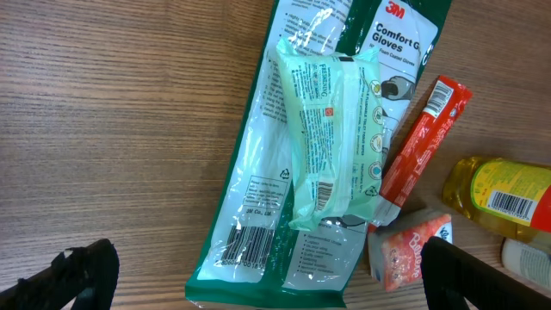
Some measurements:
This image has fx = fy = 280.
Excluding the object nearer the left edge of the view, which one remains, the pale green wipes packet at <330, 83> or the bottle at <496, 190>? -> the bottle
If you edit the photo so the pale green wipes packet at <330, 83> and the bottle at <496, 190> trade places, would the bottle at <496, 190> then be on the left or right of the pale green wipes packet at <330, 83>? -> left
